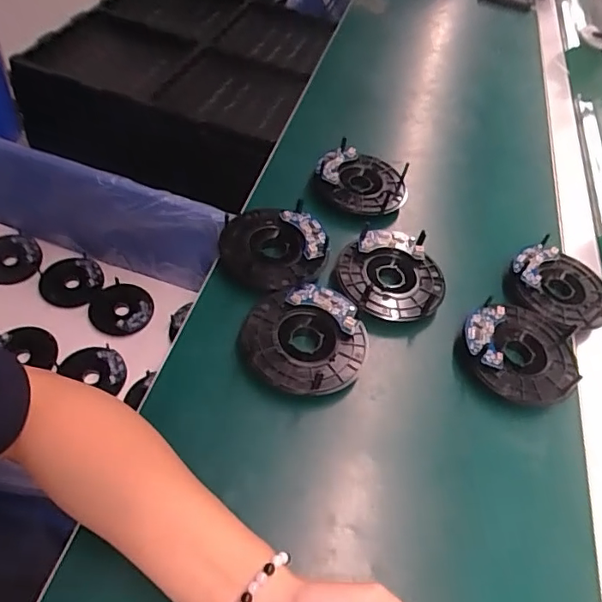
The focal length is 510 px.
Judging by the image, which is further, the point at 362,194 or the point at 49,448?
the point at 362,194

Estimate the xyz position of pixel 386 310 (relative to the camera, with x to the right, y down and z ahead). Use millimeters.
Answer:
(78, 8, 460)

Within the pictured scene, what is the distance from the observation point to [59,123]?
1002 millimetres

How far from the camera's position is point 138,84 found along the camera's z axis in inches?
37.88

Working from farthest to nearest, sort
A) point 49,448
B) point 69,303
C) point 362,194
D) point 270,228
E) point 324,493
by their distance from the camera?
1. point 69,303
2. point 362,194
3. point 270,228
4. point 324,493
5. point 49,448

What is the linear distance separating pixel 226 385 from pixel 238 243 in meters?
0.141

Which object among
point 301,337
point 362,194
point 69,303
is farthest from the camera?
point 69,303

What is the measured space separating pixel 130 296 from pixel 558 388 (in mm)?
695

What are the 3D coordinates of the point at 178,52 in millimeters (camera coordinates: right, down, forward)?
(-249, -507, 1031)

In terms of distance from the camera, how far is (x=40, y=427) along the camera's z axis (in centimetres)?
30.8

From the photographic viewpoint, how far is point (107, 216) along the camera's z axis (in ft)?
2.604

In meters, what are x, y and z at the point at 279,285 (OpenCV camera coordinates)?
(-0.019, -0.014, 0.455)

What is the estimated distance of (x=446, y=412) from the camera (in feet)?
1.384

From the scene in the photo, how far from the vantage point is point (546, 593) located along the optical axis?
34.1 cm

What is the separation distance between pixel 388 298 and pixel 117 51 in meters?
0.897

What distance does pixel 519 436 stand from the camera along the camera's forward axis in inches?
16.33

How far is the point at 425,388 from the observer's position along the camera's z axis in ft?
1.422

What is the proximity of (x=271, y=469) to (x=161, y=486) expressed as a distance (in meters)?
0.099

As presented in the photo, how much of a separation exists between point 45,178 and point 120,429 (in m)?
0.623

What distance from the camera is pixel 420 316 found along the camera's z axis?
0.461m

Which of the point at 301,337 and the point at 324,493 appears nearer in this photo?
the point at 324,493

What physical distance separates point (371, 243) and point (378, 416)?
0.564 feet

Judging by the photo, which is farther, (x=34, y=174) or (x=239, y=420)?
(x=34, y=174)
